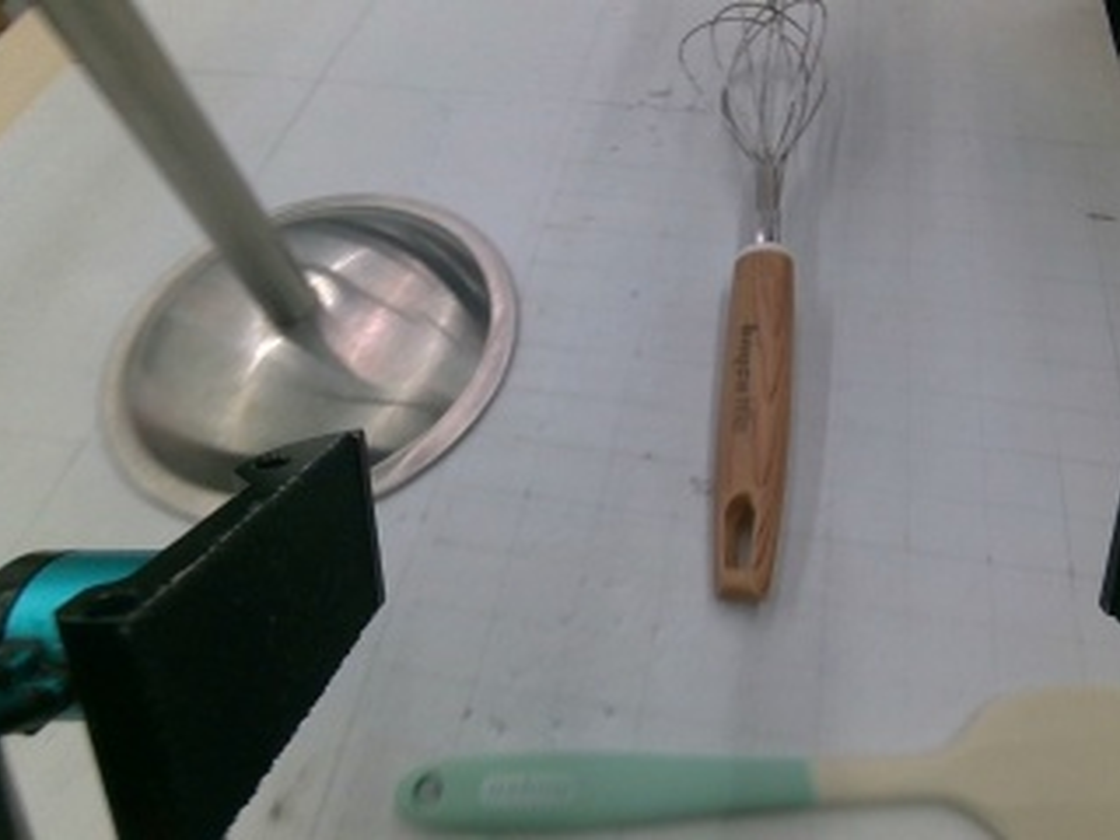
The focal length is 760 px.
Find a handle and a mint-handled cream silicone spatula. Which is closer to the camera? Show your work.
Handle: at (754, 397), depth: about 23.5 cm
Mint-handled cream silicone spatula: at (1079, 761), depth: about 19.7 cm
Depths: 19.7 < 23.5
Answer: mint-handled cream silicone spatula
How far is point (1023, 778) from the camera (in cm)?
19.5
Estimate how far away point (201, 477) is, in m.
0.245
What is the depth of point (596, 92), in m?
0.347
